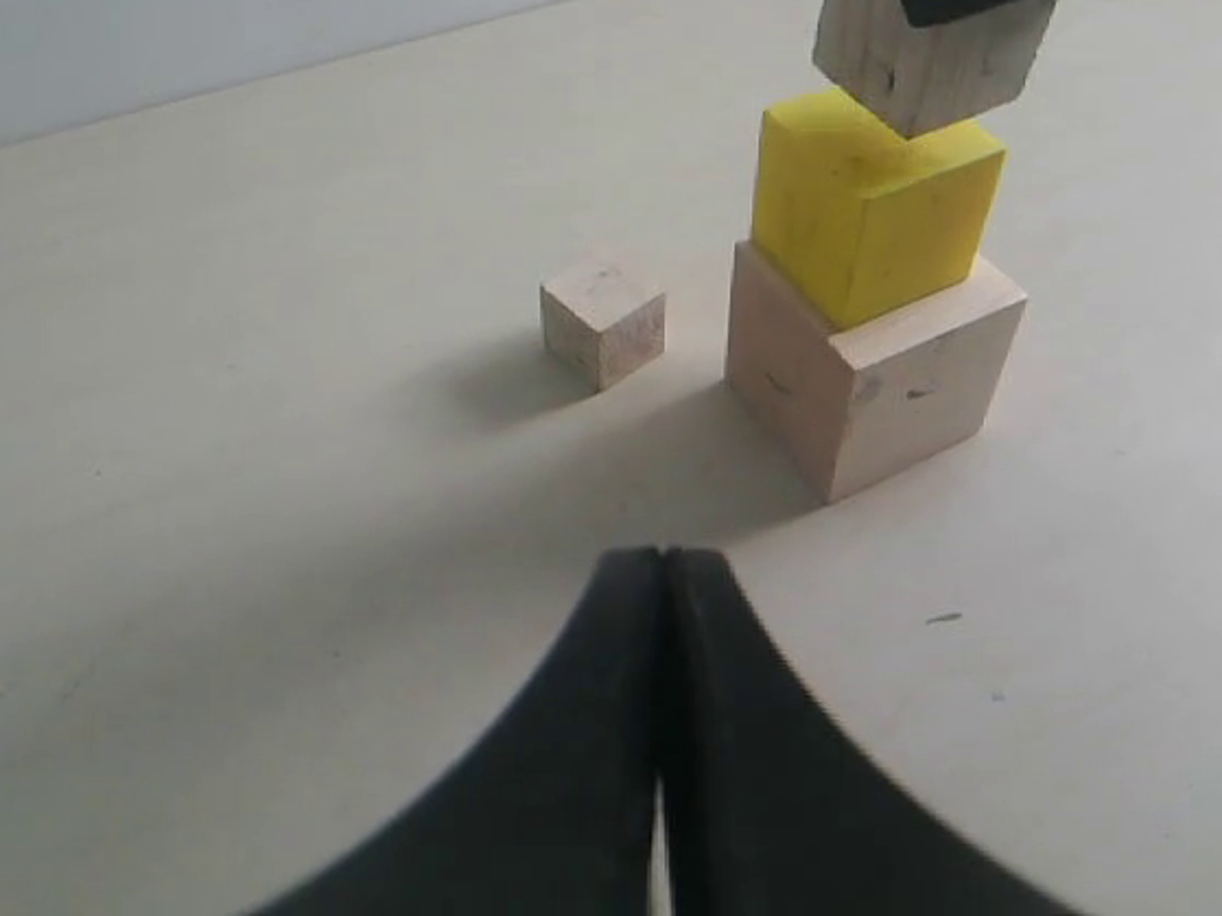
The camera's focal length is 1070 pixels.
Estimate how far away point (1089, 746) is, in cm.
36.4
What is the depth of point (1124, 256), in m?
0.538
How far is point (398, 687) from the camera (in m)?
0.376
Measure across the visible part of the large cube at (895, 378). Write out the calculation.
Physical size ≈ 11.0 cm
Opposite edges: (727, 367), (995, 385)
Size in the image = √((995 − 727)² + (385 − 367)²) = 269 px
